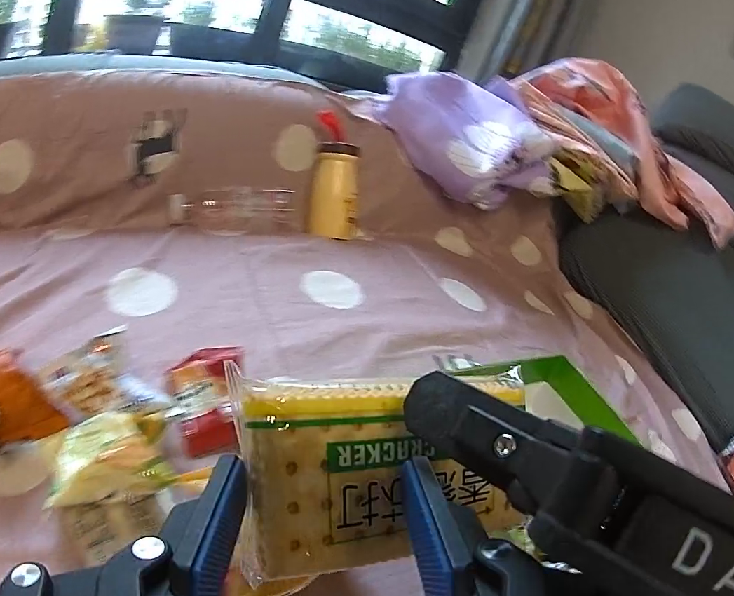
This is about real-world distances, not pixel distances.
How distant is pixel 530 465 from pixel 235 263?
1.377ft

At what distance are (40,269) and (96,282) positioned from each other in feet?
0.226

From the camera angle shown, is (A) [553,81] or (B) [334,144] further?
(A) [553,81]

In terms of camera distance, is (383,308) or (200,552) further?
(383,308)

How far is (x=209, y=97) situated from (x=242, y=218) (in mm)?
175

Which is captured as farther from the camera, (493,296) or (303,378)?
(493,296)

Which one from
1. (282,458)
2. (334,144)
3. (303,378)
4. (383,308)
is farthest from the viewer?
(334,144)

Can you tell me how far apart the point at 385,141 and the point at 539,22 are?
3.143ft

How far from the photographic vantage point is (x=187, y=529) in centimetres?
7.5

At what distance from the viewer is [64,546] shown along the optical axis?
16.3 centimetres

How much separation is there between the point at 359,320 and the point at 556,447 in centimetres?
36.4

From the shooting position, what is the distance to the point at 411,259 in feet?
1.968

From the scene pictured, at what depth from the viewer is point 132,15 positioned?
864mm

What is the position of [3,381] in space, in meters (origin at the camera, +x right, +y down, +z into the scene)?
(-0.209, 0.040, 0.179)

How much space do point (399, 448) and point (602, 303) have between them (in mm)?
808

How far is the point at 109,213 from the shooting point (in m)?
0.471

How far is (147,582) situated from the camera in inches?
2.25

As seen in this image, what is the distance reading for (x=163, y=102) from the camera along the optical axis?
46.7 cm

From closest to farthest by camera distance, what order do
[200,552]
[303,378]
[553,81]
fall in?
[200,552] < [303,378] < [553,81]

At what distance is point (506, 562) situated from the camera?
68 millimetres

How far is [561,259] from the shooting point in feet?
2.807

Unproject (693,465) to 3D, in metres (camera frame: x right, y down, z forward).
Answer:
(0.500, 0.223, 0.471)

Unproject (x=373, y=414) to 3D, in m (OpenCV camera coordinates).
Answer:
(0.002, 0.033, 0.120)
